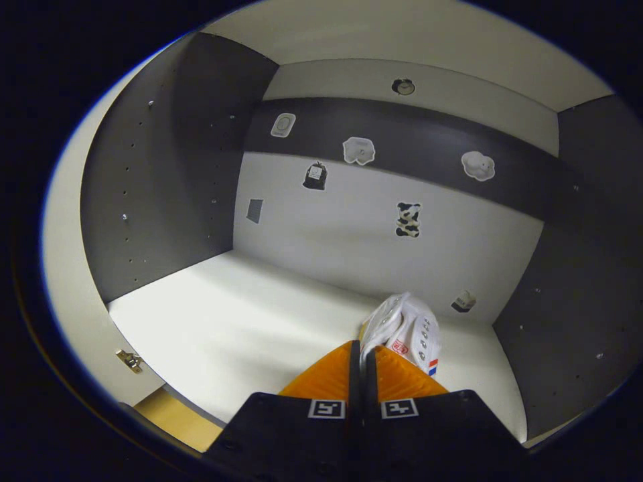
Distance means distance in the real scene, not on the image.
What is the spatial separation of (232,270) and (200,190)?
0.489 ft

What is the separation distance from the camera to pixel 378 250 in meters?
0.280

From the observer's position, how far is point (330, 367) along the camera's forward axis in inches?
3.99

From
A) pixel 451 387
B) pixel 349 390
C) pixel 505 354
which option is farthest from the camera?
pixel 505 354

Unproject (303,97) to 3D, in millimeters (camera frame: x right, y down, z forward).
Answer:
(-41, -252, 260)

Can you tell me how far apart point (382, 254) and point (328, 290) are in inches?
4.00

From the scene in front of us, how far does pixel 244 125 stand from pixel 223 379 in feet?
1.260

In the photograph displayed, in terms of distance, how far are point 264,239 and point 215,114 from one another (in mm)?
246

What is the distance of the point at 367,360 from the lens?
107 mm

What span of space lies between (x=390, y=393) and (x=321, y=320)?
0.179 meters

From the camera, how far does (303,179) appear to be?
0.293 m

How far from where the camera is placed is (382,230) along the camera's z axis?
270 mm

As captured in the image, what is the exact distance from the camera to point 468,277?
0.239 meters

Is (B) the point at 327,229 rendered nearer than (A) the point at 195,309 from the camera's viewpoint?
No

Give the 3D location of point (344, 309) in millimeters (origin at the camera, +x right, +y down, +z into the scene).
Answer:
(29, 104, 270)

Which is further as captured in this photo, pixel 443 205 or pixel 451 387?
pixel 443 205

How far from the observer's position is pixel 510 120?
0.154m

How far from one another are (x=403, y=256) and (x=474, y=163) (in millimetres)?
173

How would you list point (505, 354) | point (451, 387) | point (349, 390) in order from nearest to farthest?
point (349, 390), point (451, 387), point (505, 354)

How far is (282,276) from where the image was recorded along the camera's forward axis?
32.6cm

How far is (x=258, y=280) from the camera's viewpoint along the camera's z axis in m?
0.305

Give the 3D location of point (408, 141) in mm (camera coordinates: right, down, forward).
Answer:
(104, -145, 226)

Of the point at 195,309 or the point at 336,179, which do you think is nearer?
the point at 195,309
